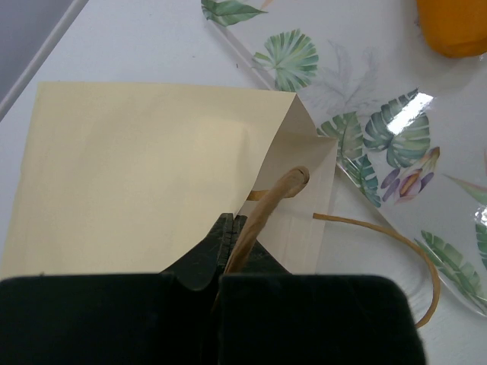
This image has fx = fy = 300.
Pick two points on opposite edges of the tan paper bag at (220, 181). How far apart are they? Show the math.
Actual span ≈ 29.1 cm
Opposite edges: (20, 179), (331, 183)
Apparent span = √((331 − 20)² + (183 − 179)²) = 311 px
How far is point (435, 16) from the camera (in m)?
0.228
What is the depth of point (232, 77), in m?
0.331
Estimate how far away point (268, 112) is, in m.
0.181
